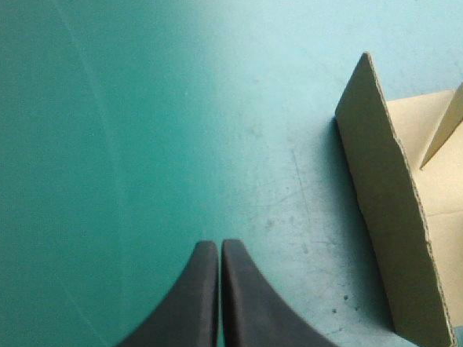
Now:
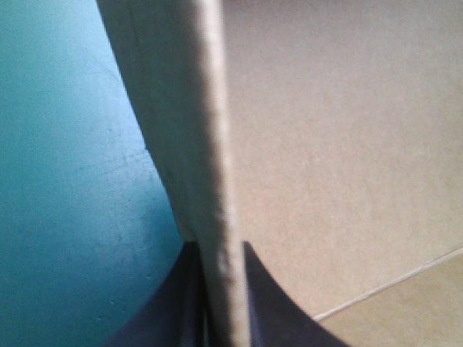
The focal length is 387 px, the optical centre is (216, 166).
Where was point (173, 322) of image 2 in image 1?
on the gripper
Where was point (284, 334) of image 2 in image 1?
on the gripper
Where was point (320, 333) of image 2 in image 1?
on the gripper
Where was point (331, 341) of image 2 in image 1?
on the gripper
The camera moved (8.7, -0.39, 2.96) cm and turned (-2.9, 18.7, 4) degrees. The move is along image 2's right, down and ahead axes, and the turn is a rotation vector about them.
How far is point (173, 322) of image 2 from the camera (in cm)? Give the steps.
Match in image 1: it moves with the camera, so can't triangulate
Estimated depth ≈ 7.4 cm
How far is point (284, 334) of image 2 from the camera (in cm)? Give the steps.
Match in image 1: it moves with the camera, so can't triangulate
Estimated depth ≈ 7.0 cm
